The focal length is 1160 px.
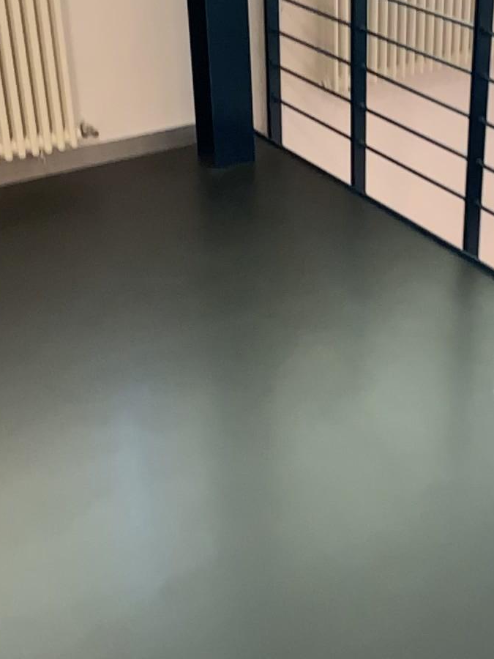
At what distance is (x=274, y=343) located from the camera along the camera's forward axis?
305 centimetres

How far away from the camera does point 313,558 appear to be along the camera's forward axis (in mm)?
2331

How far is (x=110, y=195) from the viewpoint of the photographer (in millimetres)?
3934

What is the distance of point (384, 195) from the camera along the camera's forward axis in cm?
394

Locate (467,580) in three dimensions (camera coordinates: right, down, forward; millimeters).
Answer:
(423, 480, 2249)

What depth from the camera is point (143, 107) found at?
427 centimetres

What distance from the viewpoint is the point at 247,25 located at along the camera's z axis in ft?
14.2

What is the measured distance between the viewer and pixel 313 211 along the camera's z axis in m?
3.79

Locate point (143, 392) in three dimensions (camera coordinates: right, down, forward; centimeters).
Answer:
(-25, 15, 287)

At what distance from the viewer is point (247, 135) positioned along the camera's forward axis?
4.35m

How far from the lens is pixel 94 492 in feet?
8.36

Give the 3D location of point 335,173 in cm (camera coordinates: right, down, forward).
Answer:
(31, -55, 409)
